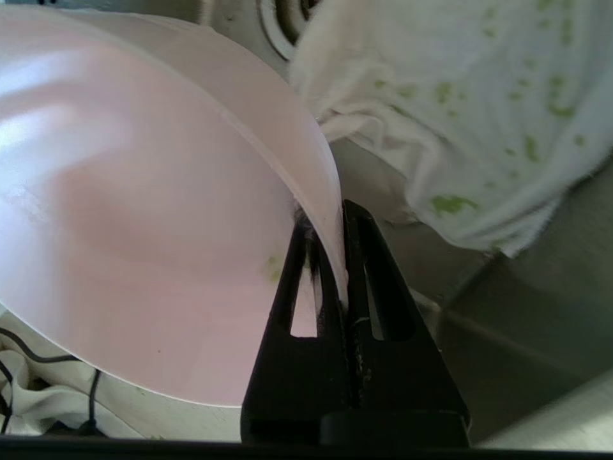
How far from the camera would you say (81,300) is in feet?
0.500

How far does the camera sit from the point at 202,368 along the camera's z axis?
0.499 feet

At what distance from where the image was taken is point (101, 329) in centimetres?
15.3

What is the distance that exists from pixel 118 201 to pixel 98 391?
1.556 feet

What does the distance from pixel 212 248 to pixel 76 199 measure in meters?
0.054

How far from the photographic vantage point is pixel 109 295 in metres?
0.159

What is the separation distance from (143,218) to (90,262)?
2.6cm

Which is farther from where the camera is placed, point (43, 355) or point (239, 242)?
point (43, 355)

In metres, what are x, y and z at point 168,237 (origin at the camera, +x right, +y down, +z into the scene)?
(-0.056, 0.003, 0.166)

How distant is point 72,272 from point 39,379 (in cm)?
52.2

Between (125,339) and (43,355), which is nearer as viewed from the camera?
(125,339)

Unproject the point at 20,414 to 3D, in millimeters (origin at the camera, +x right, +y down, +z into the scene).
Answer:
(-387, 249, 541)

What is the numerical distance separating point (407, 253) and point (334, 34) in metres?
0.248

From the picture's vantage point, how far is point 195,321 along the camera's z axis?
16.3 cm

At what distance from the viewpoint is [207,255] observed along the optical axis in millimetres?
168

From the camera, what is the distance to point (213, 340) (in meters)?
0.159

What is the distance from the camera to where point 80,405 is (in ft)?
1.729

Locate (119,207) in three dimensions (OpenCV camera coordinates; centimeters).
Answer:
(-7.3, -0.9, 15.8)

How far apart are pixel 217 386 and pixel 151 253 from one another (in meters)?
0.059

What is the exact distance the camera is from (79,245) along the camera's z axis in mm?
155
